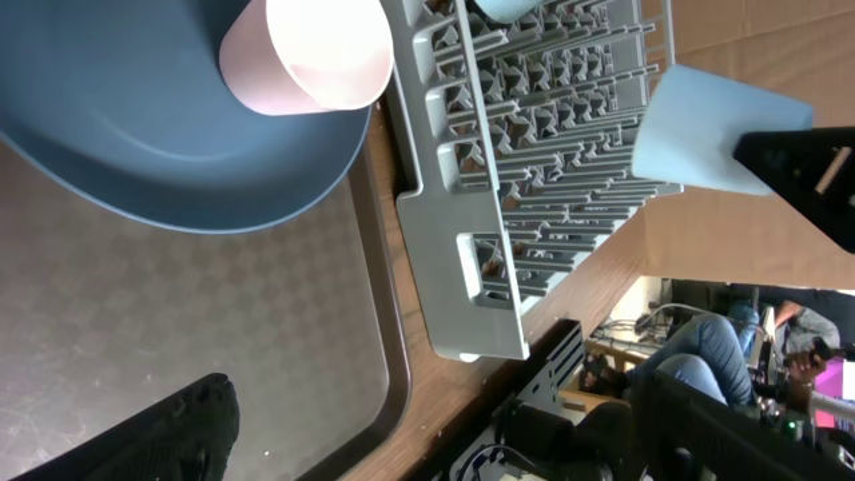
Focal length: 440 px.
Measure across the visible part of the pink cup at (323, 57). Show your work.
Actual size ≈ 10.0 cm
Endpoints: (219, 57), (393, 57)
Size in the image = 393 - 219 = 174 px
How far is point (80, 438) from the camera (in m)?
0.219
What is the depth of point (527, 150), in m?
0.459
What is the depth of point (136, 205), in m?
0.203
